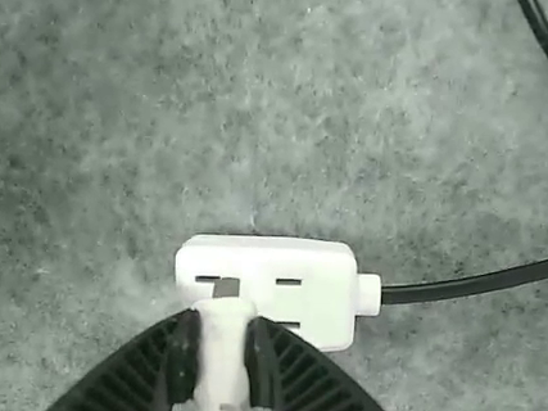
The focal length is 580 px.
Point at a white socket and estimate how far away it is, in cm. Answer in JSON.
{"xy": [272, 284], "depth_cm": 16.1}
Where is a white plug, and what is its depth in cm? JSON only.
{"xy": [217, 380], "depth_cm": 12.7}
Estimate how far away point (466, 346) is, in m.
0.183
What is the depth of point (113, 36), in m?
0.166
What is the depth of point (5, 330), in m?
0.179
